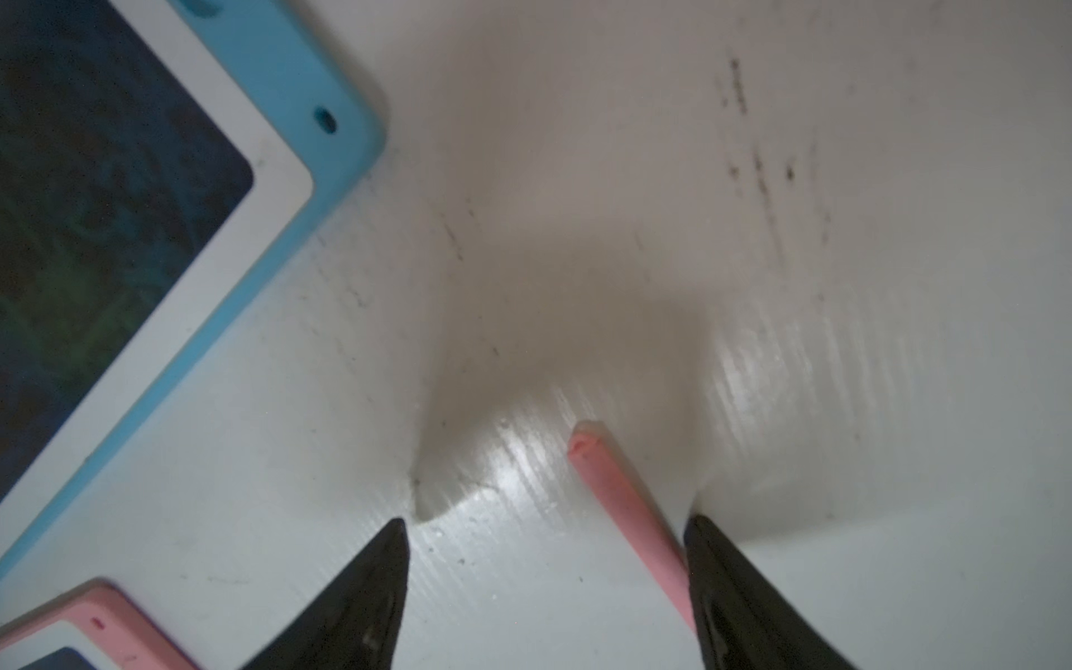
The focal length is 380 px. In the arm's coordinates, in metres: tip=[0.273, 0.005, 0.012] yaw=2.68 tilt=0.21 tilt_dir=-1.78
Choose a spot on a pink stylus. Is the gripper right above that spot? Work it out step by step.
Pink stylus: pixel (626, 498)
Spot straight below the gripper: (542, 534)
Error right in the image: about 0.021 m
Error up in the image: about 0.013 m
Image right, in the arm's axes = (cos(yaw), sin(yaw)) = (cos(2.68), sin(2.68)) = (-0.895, 0.445)
Image up, in the arm's axes = (-sin(yaw), cos(yaw)) = (-0.445, -0.895)
Move = error right * image right + error up * image up = 0.021 * (-0.895, 0.445) + 0.013 * (-0.445, -0.895) = (-0.025, -0.002) m
Target = tip + move = (0.273, 0.005) + (-0.025, -0.002) = (0.248, 0.003) m
Distance to move = sqrt((-0.025)^2 + (-0.002)^2) = 0.025 m
Lined up (within 0.02 m)? 0.025 >= 0.02, so no
